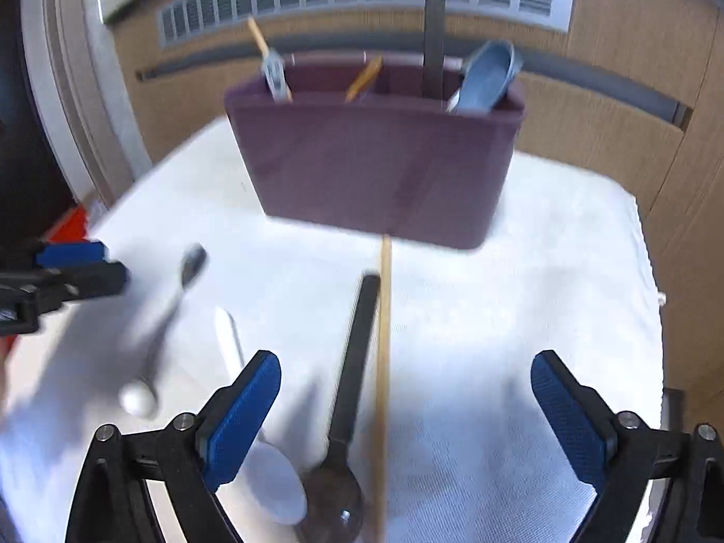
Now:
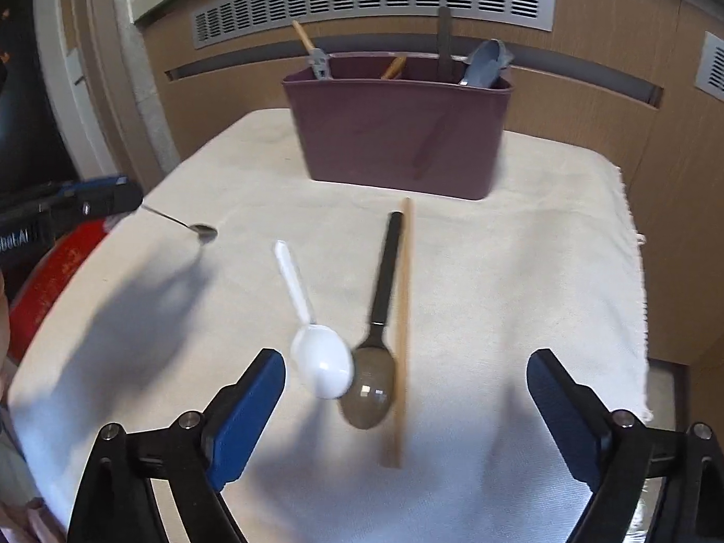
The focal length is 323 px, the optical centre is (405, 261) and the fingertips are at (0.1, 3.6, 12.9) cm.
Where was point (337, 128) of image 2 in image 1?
[292, 163]
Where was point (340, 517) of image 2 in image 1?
out of view
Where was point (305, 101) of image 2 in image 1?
[250, 129]
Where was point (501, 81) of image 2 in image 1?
[506, 101]
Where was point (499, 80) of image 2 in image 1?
[504, 99]
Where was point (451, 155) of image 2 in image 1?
[440, 200]
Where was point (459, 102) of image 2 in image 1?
[454, 136]
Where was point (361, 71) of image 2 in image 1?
[326, 83]
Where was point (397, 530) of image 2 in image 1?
out of view
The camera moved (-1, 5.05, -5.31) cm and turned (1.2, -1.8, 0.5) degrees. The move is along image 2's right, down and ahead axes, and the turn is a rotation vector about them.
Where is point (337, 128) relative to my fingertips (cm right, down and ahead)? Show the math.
Match in image 1: (292, 163)
Lens distortion: too large to triangulate
Estimated depth ≈ 24.6 cm
Right of the camera ≈ -5.6 cm
Down from the camera ≈ -10.9 cm
From the fingertips = (right, down, depth) − fingertips = (-5.6, -10.9, 24.6) − (0.1, 3.6, 12.9) = (-5.7, -14.5, 11.7) cm
Is that point where the fingertips would close? no
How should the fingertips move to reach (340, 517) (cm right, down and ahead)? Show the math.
Match in image 1: out of view, so can't triangulate
Estimated depth ≈ 11.4 cm
Right of the camera ≈ -3.1 cm
Down from the camera ≈ 12.1 cm
From the fingertips = (right, down, depth) − fingertips = (-3.1, 12.1, 11.4) − (0.1, 3.6, 12.9) = (-3.2, 8.5, -1.5) cm
Is that point where the fingertips would close? no
